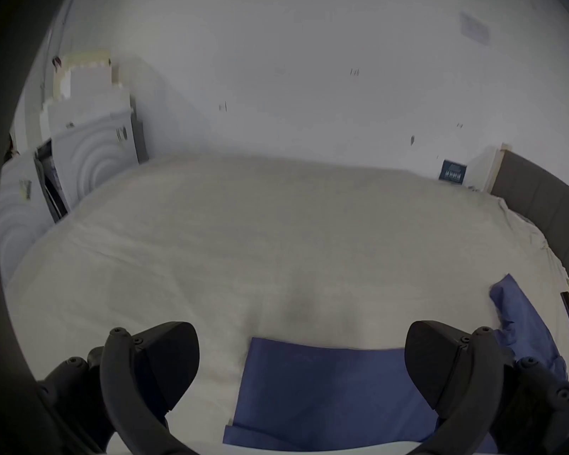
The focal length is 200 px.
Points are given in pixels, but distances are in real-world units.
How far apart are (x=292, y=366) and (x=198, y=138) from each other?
115.8cm

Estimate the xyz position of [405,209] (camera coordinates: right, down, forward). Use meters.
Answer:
(0.363, -0.054, 0.528)

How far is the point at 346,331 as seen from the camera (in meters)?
0.25

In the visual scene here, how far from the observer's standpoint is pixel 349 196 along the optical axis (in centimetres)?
58.5

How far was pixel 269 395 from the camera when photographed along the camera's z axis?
17.8cm

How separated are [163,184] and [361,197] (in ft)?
2.24

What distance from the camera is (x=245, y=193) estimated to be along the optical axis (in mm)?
581

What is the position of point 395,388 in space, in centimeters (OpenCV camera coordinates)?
(13.2, 20.2, 17.0)

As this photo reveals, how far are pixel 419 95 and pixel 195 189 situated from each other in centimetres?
104.7

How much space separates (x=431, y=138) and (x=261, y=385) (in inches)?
45.24

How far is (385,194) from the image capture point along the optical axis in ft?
1.99

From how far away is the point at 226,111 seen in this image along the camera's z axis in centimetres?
90.2

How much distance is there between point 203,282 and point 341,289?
0.749 feet

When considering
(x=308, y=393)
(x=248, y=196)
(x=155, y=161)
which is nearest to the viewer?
(x=308, y=393)

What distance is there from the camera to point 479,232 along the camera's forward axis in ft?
1.40

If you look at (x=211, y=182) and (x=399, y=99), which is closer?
(x=211, y=182)

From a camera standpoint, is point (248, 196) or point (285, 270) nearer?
point (285, 270)

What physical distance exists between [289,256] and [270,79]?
0.86m

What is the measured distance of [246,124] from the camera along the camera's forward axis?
92.8 cm

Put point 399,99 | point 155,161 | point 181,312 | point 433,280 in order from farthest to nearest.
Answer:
point 155,161
point 399,99
point 433,280
point 181,312

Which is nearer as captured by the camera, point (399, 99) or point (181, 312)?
point (181, 312)

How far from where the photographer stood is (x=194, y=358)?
7.8 centimetres

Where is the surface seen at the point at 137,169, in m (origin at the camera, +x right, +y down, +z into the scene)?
(-0.741, -0.286, 0.814)
